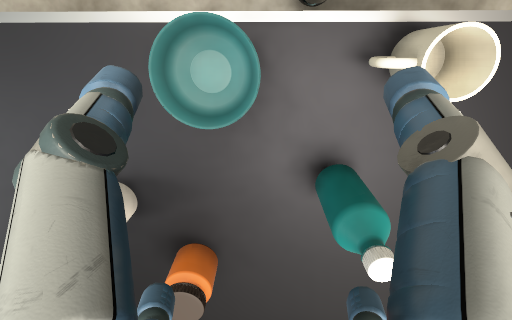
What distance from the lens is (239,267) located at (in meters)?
0.489

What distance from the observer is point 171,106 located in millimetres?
338

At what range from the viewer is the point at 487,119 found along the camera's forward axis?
1.243 feet

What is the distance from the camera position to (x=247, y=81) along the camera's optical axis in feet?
1.143

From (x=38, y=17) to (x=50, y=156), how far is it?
39.9 cm

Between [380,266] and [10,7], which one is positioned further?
[10,7]

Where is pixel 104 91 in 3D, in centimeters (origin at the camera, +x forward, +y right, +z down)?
(10.2, -5.7, -2.6)

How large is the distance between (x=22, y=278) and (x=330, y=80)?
1.210ft

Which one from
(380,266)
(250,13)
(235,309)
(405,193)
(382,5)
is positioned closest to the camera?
(405,193)

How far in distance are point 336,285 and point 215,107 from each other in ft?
1.264

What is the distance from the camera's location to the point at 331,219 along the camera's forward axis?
0.321 meters

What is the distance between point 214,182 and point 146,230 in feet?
0.499

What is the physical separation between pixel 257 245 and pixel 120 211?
0.426m

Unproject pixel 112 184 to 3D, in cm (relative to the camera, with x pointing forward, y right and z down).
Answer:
(6.9, -3.6, 0.6)

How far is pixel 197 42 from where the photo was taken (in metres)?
0.339

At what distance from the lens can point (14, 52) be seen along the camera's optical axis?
36.0 centimetres

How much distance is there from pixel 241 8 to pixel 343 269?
1.018 meters

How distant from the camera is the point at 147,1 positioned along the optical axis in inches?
42.61

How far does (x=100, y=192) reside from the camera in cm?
6.4

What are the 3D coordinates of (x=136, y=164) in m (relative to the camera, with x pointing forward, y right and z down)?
(0.417, -0.182, 0.007)

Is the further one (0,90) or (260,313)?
(260,313)

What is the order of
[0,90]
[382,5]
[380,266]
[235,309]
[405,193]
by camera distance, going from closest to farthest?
[405,193]
[380,266]
[0,90]
[235,309]
[382,5]

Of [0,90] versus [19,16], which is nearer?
[19,16]
